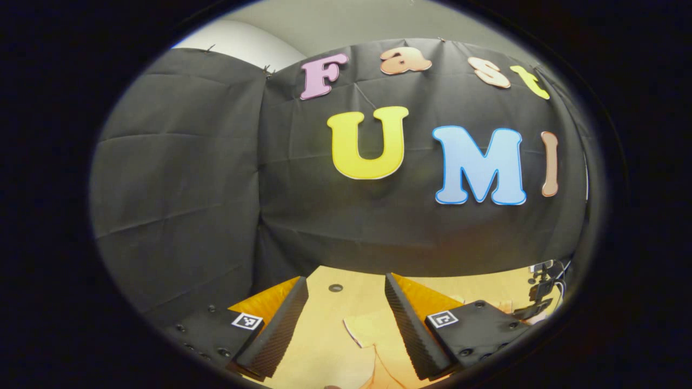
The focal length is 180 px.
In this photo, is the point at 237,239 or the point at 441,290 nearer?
the point at 441,290

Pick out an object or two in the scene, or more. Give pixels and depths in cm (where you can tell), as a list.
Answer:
- shirt [370, 333]
- black cloth wall [217, 189]: 66.6 cm

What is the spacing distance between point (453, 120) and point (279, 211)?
93.5 cm

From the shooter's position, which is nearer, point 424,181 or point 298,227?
point 424,181

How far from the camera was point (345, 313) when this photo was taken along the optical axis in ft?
1.557

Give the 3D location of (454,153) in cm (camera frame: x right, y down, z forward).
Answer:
(41.8, -19.6, 55.7)

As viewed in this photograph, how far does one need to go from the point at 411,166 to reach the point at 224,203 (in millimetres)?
878

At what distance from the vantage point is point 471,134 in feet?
1.718

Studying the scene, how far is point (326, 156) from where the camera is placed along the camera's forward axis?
2.389 ft

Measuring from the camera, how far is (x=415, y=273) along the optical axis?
26.03 inches

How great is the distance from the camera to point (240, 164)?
781mm

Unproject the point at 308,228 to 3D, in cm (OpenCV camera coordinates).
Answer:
(-17.6, 16.3, 78.4)

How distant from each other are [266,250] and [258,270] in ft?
0.551

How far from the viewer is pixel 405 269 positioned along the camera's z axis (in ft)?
2.207

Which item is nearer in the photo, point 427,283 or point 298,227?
point 427,283

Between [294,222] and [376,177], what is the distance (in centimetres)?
45.1

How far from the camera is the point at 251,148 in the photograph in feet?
2.738

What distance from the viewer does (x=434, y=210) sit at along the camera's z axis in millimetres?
618
